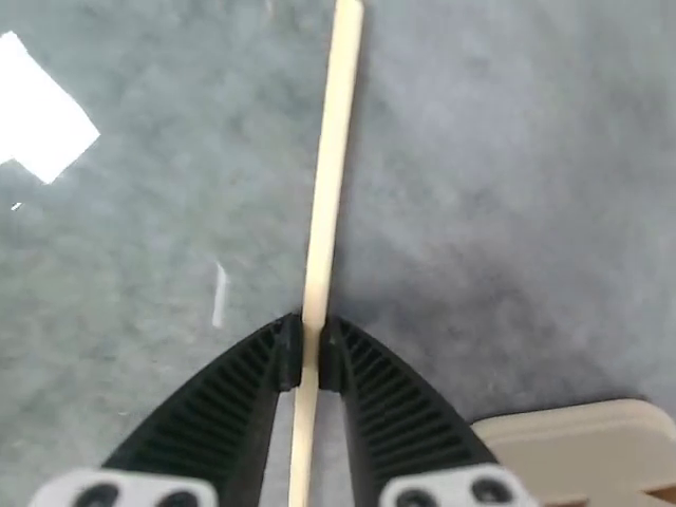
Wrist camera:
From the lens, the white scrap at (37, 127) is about 10.2 centimeters away.
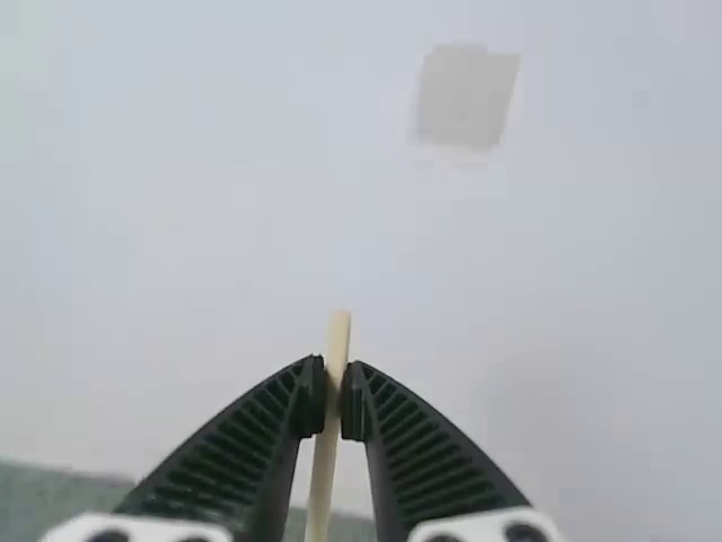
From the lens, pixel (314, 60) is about 31.8 centimeters away.
